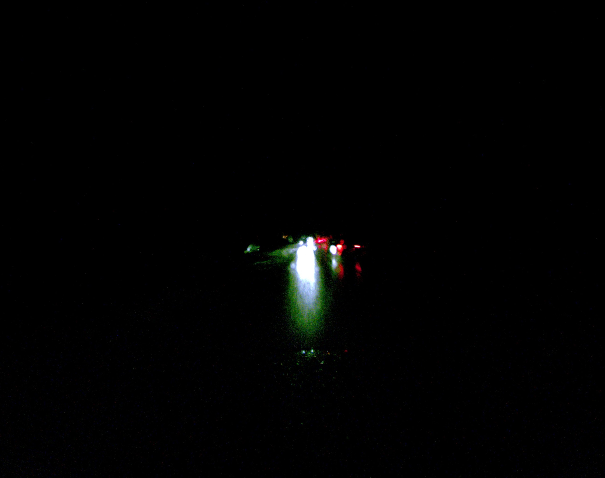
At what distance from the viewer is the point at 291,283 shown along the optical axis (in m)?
8.10

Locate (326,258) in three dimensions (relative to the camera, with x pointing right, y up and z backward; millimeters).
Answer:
(1851, -1381, -17127)

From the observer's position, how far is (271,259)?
18071 mm

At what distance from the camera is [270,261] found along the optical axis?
16.4 metres

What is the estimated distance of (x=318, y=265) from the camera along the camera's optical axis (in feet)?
43.1

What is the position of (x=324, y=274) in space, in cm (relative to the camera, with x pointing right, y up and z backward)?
(98, -154, -984)

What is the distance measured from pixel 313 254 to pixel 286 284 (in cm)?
1302

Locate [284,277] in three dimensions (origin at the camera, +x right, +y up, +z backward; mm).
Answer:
(-855, -1605, -9347)

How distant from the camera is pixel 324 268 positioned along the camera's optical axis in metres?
11.9

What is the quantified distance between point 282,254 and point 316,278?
48.6 ft

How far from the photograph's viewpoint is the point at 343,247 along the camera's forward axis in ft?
46.9

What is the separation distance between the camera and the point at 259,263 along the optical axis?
16.4 metres

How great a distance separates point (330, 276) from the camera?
920cm

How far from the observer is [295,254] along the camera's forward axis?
22.9m
